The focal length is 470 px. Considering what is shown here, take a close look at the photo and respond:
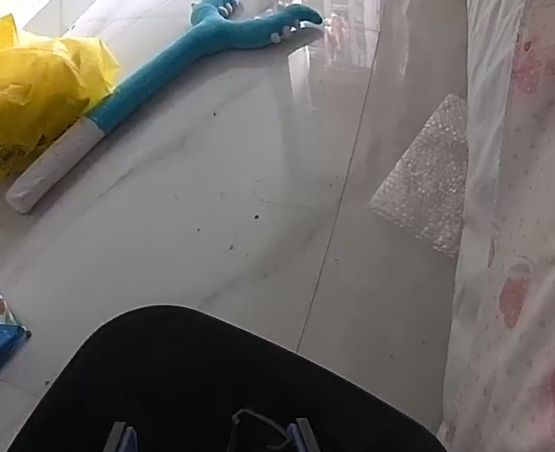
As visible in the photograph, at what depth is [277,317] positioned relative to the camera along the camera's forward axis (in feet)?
1.769

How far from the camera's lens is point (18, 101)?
62.8 centimetres

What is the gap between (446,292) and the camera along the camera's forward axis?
0.536 meters

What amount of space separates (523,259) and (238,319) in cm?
39.4

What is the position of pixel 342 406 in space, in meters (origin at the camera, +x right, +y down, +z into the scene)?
(0.032, 0.083, 0.209)

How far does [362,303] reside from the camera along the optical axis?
1.773 feet

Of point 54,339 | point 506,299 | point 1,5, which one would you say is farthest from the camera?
point 1,5

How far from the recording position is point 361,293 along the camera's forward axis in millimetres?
546

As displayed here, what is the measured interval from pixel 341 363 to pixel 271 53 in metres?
0.567

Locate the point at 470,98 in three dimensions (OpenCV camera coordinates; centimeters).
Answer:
(18.3, -12.5, 41.0)

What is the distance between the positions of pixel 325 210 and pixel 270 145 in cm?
14.0

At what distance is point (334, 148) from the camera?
0.676 m

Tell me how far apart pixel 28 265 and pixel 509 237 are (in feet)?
2.013

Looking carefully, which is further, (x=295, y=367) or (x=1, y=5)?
(x=1, y=5)

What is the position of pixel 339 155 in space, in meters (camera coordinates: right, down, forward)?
(0.089, -0.101, 0.669)

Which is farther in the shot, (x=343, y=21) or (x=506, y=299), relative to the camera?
(x=343, y=21)

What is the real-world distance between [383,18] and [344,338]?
666 mm

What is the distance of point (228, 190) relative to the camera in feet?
2.130

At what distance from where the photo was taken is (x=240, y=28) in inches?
31.67

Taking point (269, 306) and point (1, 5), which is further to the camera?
point (1, 5)

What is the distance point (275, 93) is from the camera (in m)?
0.756

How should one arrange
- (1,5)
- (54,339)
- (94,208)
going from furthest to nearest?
(1,5) > (94,208) > (54,339)

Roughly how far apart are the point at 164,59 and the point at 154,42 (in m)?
0.147
